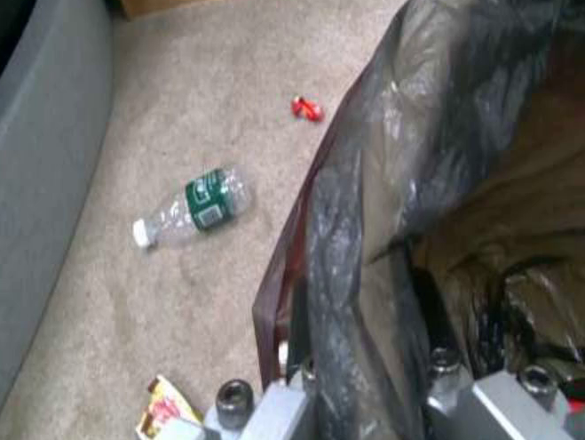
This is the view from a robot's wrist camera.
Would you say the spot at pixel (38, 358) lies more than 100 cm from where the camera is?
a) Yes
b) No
b) No
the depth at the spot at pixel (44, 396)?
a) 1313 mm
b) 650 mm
b) 650 mm
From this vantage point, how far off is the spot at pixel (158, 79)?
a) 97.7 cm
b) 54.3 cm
a) 97.7 cm
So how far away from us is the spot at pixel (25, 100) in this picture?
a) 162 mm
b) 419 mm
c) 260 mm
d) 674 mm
d) 674 mm
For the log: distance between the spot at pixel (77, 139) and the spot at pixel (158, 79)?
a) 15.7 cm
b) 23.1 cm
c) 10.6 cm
b) 23.1 cm
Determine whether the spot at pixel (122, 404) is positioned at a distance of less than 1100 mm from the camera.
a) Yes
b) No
a) Yes
